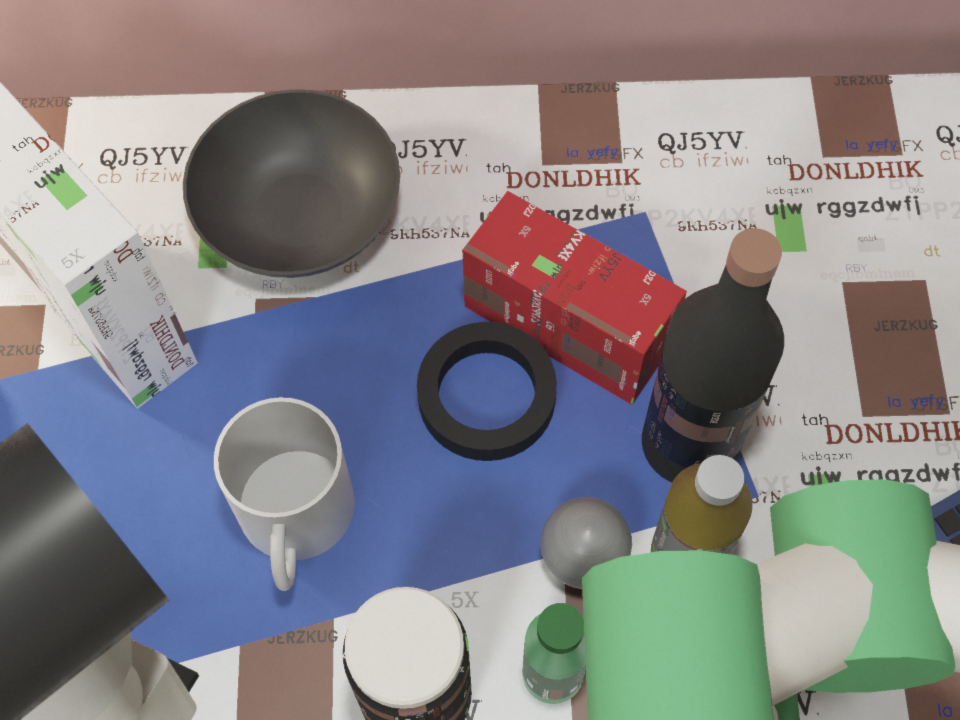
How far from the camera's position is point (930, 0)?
54.30 inches

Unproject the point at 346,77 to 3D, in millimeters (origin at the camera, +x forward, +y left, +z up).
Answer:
(1467, 139, 295)

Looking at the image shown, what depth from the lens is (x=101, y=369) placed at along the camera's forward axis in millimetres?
1121

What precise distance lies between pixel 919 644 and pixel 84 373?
69.3cm

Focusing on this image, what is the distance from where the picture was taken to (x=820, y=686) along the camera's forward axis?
751mm

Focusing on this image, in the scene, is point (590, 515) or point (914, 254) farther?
point (914, 254)

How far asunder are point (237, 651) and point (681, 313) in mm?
408

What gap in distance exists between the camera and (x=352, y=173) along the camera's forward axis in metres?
1.185

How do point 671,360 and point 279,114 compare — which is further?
point 279,114

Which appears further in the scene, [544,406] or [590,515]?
[544,406]

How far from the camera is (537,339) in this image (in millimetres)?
1108

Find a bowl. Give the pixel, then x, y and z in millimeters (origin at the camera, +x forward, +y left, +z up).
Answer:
(291, 183), at (1189, 160, 149)

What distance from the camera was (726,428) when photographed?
96.8cm

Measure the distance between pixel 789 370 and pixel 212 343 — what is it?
0.462 m

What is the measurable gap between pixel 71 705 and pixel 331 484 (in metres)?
0.420

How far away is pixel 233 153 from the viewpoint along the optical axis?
1.179 m

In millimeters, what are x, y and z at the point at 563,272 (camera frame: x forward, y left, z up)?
(1046, -62, 65)

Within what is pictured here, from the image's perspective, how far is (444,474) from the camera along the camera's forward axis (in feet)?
3.547
